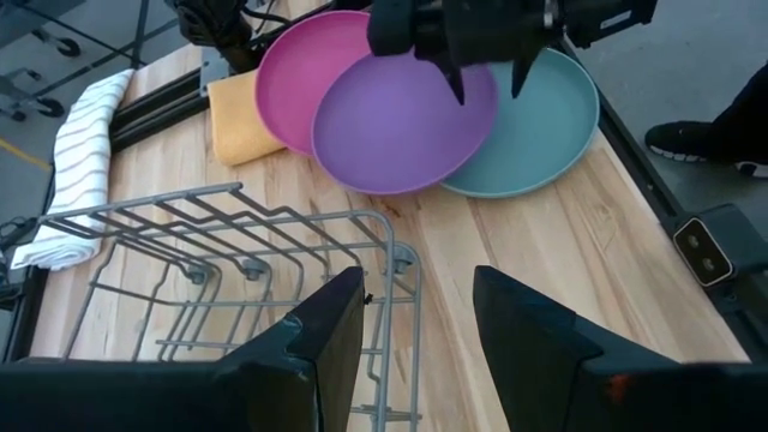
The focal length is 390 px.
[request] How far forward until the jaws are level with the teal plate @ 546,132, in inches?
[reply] 11.6
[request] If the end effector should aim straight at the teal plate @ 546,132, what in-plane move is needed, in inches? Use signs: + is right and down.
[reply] +5.7, -0.3
